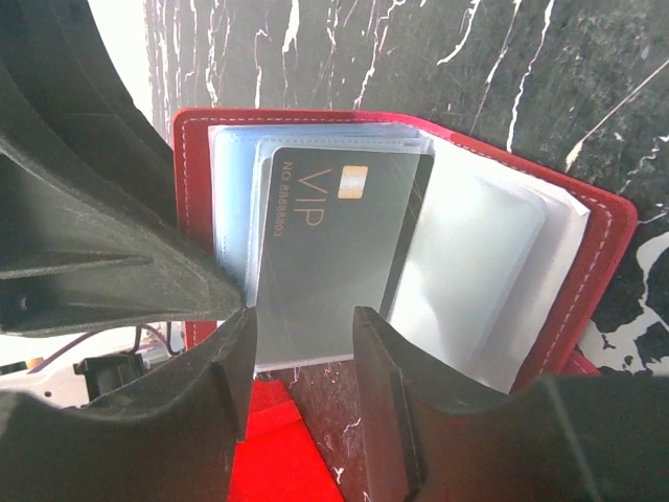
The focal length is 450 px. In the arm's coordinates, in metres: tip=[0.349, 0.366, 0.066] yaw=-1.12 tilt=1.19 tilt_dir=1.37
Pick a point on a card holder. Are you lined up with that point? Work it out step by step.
Card holder: pixel (609, 225)
Where the gripper would land if it went straight down: (390, 295)
Gap right in the picture ≈ 0.069 m
Gap up in the picture ≈ 0.039 m
Picture right, in the arm's axes = (cos(yaw), sin(yaw)) = (cos(-1.12), sin(-1.12)) = (0.436, -0.900)
Picture up, in the arm's axes = (-sin(yaw), cos(yaw)) = (0.900, 0.436)
Move = gap right · picture right + gap up · picture up = 0.069 · (0.436, -0.900) + 0.039 · (0.900, 0.436) = (0.065, -0.045) m
Target = tip + move = (0.349, 0.366) + (0.065, -0.045) = (0.414, 0.321) m
Length of the move = √(0.065² + (-0.045)²) = 0.079 m
Lined up (within 0.02 m)? 0.079 ≥ 0.02, so no
